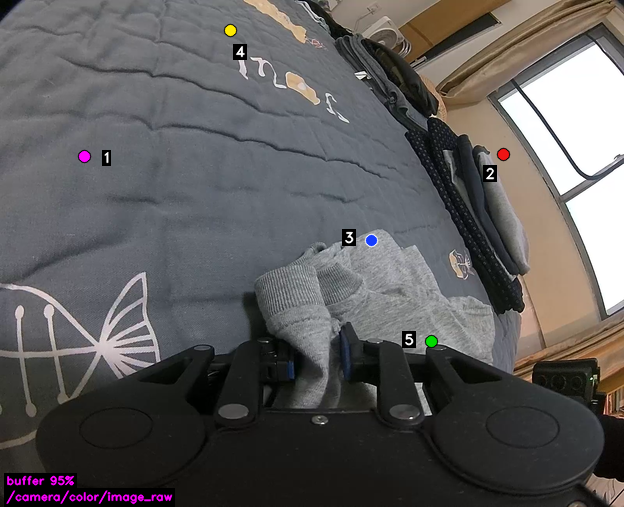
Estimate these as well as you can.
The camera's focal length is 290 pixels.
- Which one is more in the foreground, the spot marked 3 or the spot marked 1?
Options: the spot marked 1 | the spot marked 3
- the spot marked 1
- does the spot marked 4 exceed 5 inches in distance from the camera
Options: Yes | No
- Yes
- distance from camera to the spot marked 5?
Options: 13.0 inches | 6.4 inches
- 6.4 inches
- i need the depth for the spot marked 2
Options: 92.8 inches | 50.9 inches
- 50.9 inches
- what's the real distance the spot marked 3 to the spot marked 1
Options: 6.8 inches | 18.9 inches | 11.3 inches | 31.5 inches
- 6.8 inches
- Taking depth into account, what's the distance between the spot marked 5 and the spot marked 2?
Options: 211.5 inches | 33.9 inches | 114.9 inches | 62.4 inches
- 62.4 inches
